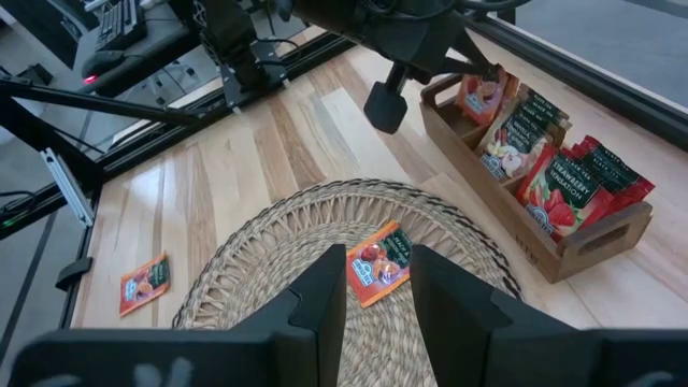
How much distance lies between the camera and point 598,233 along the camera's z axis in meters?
0.25

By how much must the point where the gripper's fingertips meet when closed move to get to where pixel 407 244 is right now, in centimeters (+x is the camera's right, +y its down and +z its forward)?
(5.4, 3.2, 25.6)

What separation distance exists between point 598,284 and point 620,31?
1.98m

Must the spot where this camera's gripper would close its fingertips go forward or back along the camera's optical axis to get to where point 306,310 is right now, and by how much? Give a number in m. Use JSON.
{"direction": "back", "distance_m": 0.044}

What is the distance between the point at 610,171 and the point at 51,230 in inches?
34.26

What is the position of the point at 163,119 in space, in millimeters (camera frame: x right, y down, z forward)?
(-335, -140, 640)

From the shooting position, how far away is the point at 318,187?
465mm

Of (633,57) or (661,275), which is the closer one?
(661,275)

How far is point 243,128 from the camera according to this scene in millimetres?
627

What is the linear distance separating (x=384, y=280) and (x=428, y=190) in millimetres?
121

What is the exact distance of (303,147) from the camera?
533 mm

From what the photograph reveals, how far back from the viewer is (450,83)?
41.9cm

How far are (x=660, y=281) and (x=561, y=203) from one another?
10.0 cm

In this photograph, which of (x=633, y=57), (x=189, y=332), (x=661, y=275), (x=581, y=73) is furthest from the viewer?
(x=633, y=57)

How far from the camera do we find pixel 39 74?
327.9cm

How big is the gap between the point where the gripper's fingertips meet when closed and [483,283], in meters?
0.04

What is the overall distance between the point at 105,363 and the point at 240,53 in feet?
2.17

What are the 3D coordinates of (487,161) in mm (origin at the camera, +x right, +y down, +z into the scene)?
(146, -35, 360)

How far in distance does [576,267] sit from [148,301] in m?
0.48

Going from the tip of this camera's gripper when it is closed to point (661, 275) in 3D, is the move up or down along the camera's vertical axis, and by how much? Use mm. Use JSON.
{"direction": "down", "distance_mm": 45}

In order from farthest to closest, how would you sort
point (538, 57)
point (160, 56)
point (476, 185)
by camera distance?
1. point (160, 56)
2. point (538, 57)
3. point (476, 185)

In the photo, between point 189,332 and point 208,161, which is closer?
point 189,332

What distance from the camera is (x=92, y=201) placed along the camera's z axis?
2.135 feet

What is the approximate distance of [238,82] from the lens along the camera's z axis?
66.8 centimetres

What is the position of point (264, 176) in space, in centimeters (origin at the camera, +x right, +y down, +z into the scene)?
(-12.1, -2.9, 52.4)

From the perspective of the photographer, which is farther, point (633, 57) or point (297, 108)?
point (633, 57)

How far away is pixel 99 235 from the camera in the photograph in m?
0.58
